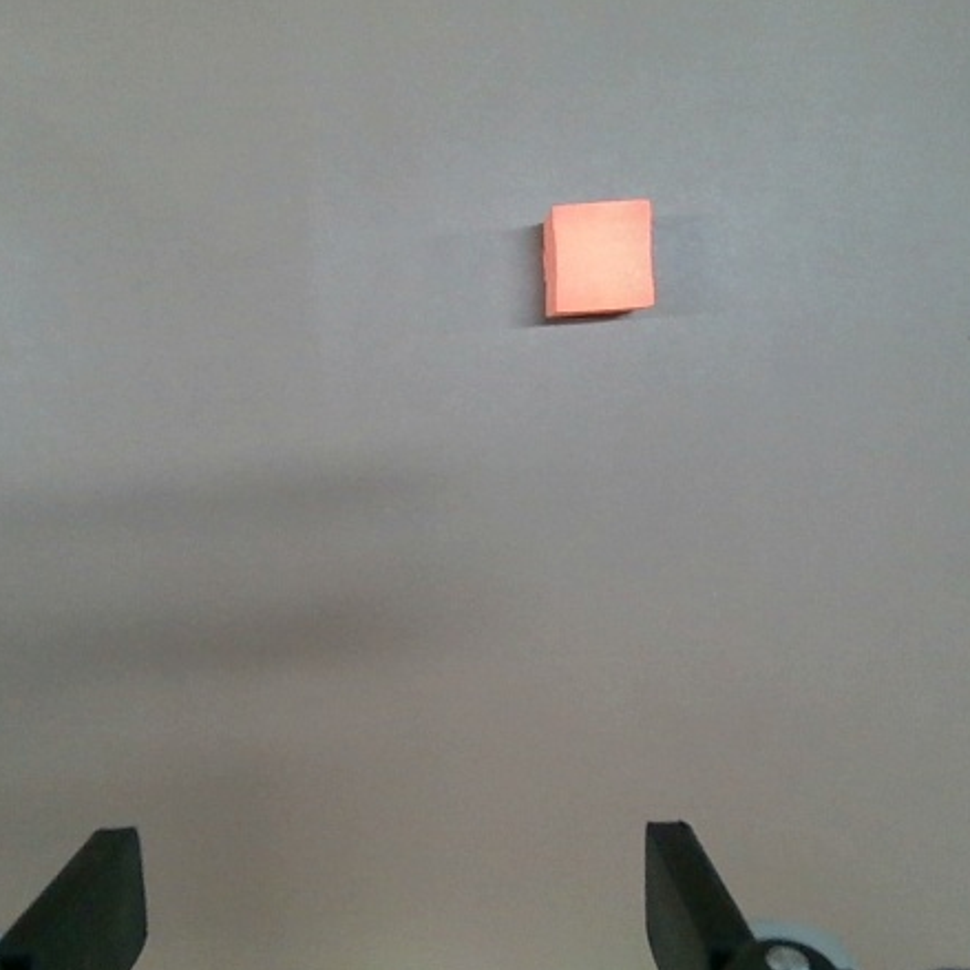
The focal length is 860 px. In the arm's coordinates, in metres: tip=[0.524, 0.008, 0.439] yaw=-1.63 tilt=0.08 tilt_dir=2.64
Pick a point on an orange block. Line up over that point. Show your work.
Orange block: at (602, 239)
Where the gripper would land: (452, 490)
Offset right in the image ≈ 0.096 m
Offset up in the image ≈ 0.163 m
Image right, in the arm's axes = (cos(yaw), sin(yaw)) = (cos(-1.63), sin(-1.63)) = (-0.059, -0.998)
Image up, in the arm's axes = (-sin(yaw), cos(yaw)) = (0.998, -0.059)
Move = offset right × image right + offset up × image up = 0.096 × (-0.059, -0.998) + 0.163 × (0.998, -0.059) = (0.157, -0.105) m
Target = tip + move = (0.524, 0.008) + (0.157, -0.105) = (0.681, -0.097) m
Distance to move = √(0.157² + (-0.105)²) = 0.189 m
Already lined up (within 0.02 m)? 0.189 ≥ 0.02, so no
